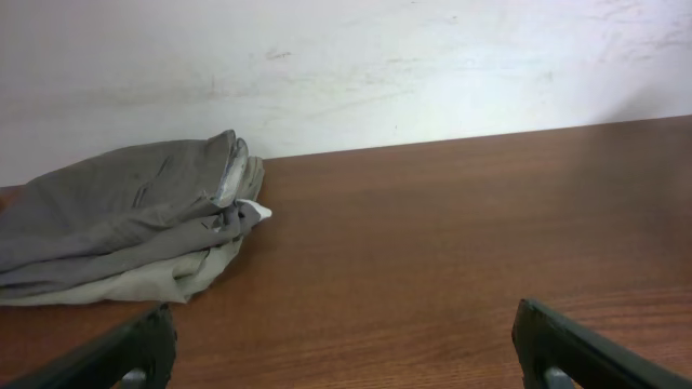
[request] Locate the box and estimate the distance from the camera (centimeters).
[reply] not in this picture
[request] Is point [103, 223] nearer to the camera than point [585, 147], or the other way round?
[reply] point [103, 223]
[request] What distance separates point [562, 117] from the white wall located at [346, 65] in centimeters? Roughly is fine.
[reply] about 41 cm
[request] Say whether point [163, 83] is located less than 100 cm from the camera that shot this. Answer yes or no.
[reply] yes
